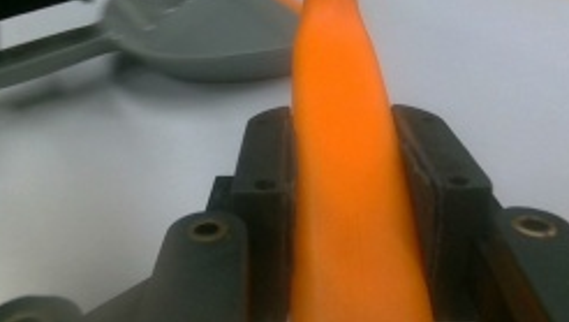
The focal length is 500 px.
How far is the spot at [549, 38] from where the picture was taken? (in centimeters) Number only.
31.9
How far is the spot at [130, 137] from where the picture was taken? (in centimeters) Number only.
30.1
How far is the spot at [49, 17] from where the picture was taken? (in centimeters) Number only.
44.8
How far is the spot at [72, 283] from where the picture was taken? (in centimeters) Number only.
22.8
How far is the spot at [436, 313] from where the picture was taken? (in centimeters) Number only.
8.0
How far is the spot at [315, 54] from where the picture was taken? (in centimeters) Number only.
9.8
